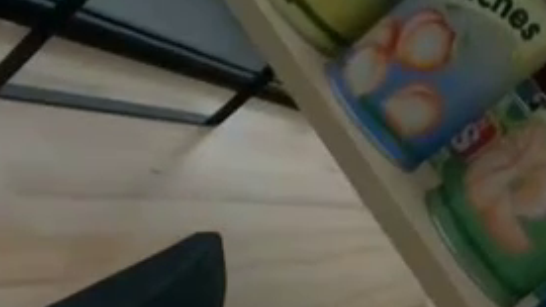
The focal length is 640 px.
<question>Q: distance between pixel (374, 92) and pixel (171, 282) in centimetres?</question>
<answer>20.4</answer>
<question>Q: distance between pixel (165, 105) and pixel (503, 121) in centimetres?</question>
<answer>27.3</answer>
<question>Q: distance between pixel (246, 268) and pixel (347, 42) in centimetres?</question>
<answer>18.2</answer>
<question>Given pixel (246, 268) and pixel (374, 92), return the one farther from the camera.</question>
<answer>pixel (246, 268)</answer>
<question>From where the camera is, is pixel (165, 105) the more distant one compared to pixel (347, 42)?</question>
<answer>yep</answer>
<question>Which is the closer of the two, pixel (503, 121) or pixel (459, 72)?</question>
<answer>pixel (459, 72)</answer>
